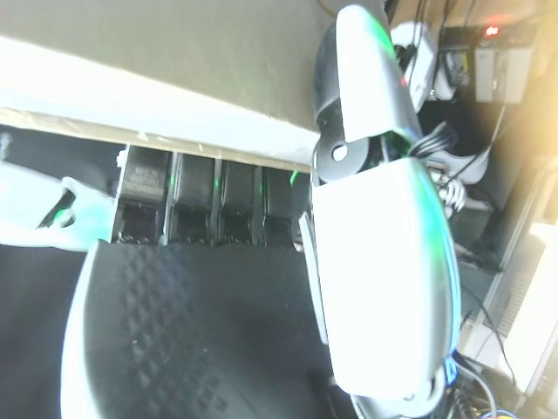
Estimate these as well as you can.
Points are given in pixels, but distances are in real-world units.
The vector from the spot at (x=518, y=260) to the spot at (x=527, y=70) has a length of 1.83 m.
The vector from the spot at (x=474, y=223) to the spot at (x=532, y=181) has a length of 0.46 m.
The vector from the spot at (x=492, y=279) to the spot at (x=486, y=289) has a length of 0.08 m.
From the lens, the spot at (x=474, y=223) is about 2.11 m away.
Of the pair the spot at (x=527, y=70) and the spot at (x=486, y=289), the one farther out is the spot at (x=486, y=289).
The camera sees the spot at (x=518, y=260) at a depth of 1.92 m.
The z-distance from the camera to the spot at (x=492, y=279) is 1.97 m.
